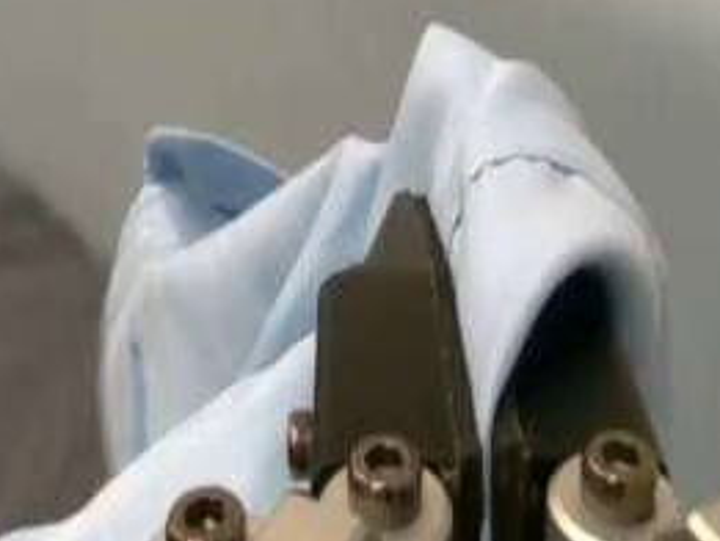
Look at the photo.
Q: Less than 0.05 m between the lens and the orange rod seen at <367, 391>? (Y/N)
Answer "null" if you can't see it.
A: null
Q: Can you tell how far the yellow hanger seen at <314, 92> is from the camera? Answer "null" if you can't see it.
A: null
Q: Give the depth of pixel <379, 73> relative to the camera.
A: 0.601 m
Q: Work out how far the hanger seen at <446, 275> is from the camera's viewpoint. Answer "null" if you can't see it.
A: null
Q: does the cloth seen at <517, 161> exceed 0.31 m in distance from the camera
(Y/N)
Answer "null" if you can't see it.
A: N
